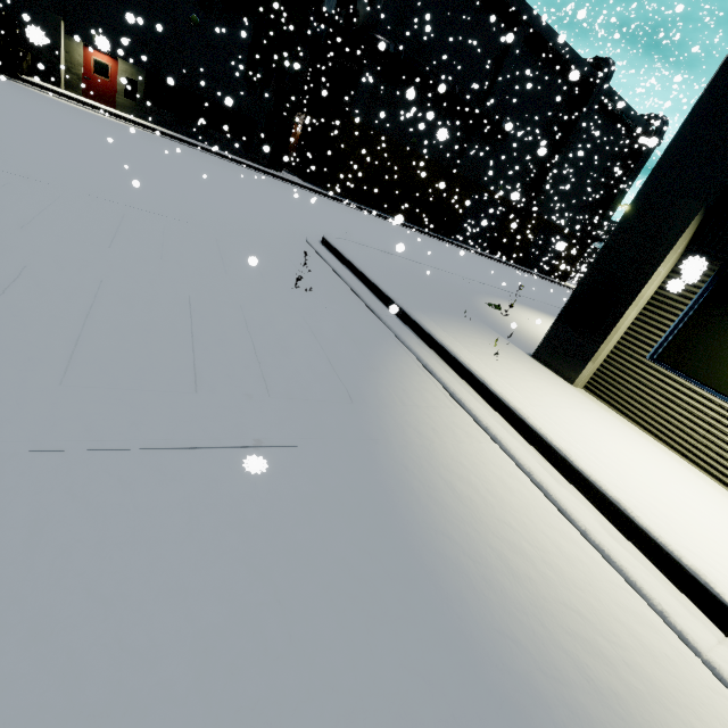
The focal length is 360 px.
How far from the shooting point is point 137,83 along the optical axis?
1980 centimetres

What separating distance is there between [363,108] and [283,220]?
18981 mm

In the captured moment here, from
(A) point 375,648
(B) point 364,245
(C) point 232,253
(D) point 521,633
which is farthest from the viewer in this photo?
(B) point 364,245

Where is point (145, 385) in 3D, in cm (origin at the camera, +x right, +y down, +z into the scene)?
(-162, 16, 269)

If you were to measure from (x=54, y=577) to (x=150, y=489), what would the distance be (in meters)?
0.54

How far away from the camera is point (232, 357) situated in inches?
135

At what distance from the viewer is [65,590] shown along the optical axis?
1.49 metres

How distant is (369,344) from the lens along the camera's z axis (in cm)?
495

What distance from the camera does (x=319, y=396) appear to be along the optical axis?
134 inches

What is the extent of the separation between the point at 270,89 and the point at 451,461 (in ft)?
87.9

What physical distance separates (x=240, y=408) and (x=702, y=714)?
338 cm

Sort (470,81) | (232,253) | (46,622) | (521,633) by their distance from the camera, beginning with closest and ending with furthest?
1. (46,622)
2. (521,633)
3. (232,253)
4. (470,81)

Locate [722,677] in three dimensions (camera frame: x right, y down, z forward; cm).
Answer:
(223, 195, 227)

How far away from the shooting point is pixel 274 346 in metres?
3.89

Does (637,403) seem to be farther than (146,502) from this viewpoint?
Yes

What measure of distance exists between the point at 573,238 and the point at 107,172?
1728 inches

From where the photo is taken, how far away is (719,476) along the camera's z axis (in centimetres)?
448

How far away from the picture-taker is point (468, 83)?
1060 inches

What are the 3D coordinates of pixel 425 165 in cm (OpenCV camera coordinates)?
(494, -1583, 2903)

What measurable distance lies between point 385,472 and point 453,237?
3179 cm

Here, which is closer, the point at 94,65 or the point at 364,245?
the point at 364,245

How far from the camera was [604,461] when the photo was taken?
12.6 feet

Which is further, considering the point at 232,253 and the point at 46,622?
the point at 232,253
